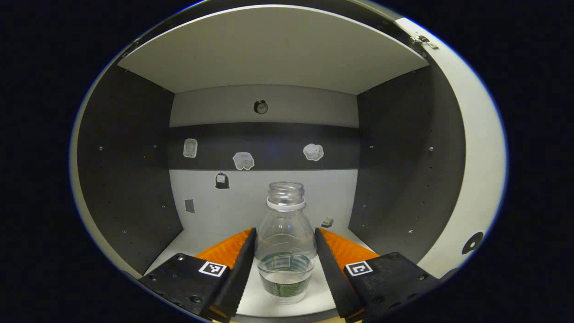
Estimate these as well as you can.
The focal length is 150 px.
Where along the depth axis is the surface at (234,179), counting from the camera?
295 mm.
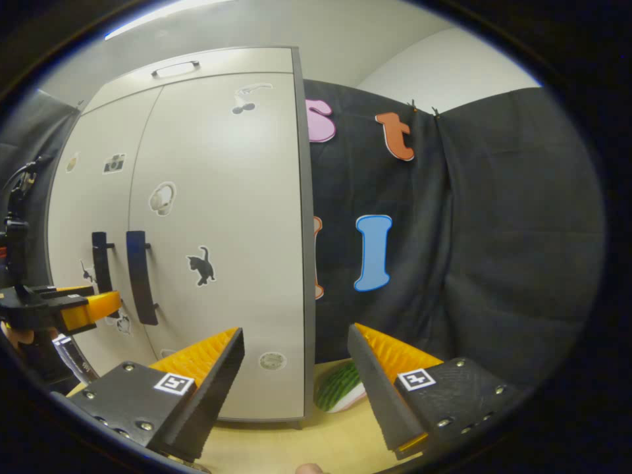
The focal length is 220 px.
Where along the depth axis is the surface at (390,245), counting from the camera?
751 mm.
